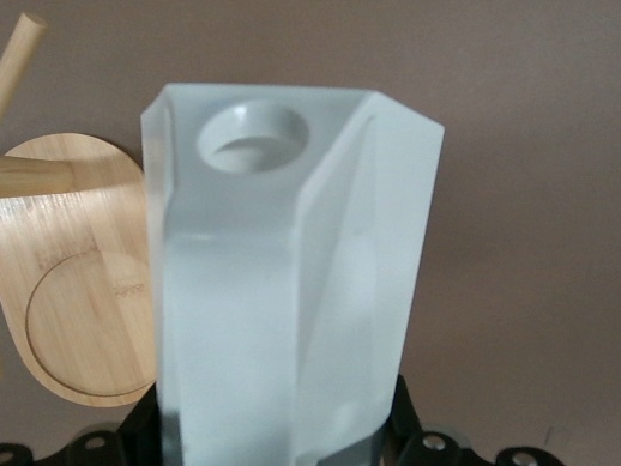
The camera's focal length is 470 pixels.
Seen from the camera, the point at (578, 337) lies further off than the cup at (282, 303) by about thirty-five centimetres.
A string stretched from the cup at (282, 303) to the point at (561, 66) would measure forty-two centimetres.
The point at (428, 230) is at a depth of forty-one centimetres.
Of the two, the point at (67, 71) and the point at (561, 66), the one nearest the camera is the point at (67, 71).
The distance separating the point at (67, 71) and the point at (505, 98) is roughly thirty-six centimetres.
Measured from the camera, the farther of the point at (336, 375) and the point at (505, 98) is the point at (505, 98).
